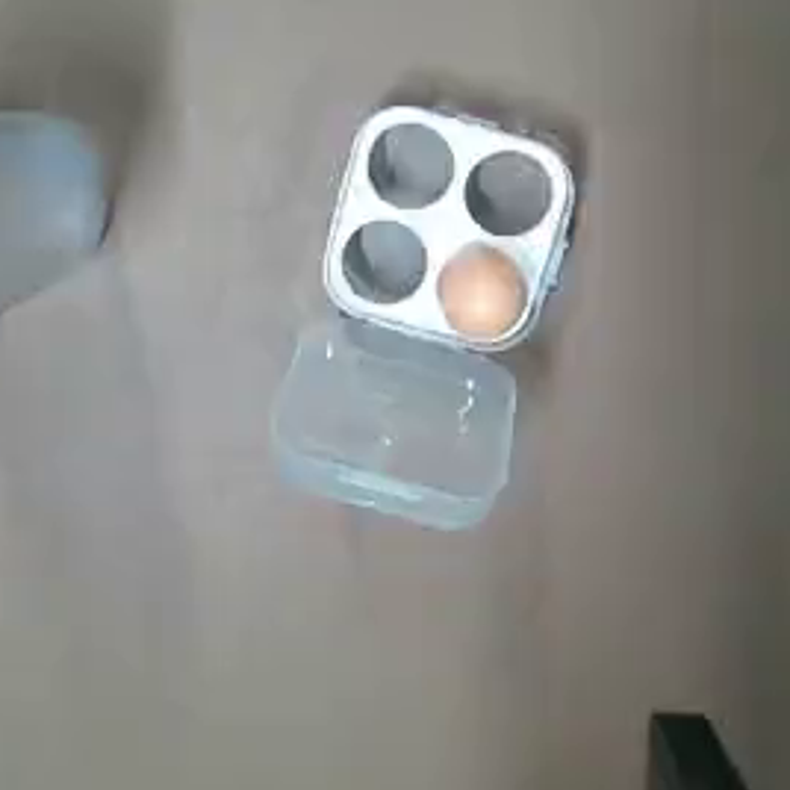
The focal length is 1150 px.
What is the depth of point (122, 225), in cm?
57.4
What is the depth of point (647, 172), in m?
0.547
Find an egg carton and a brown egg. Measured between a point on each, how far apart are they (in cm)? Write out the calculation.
Egg carton: pixel (437, 181), depth: about 53.7 cm
Brown egg: pixel (481, 284), depth: about 51.7 cm
Difference in the image plane: about 5.3 cm
Depth difference = 53.7 - 51.7 = 2.0 cm
Total distance = sqrt(difference in the image plane^2 + depth difference^2) = sqrt(5.3^2 + 2.0^2) = 5.7 cm
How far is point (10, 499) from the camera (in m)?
0.617
